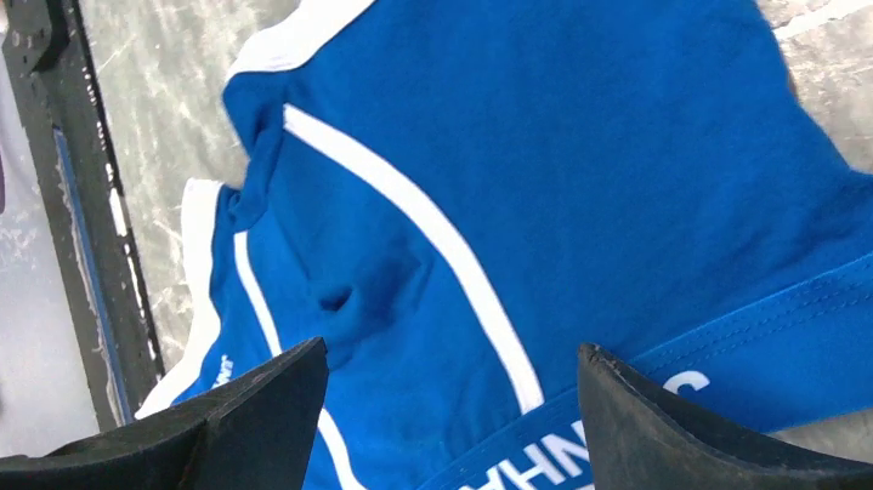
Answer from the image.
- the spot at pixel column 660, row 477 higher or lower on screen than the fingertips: Lower.
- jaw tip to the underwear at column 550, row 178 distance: 6.0 cm.
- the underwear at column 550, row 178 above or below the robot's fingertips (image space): Above.
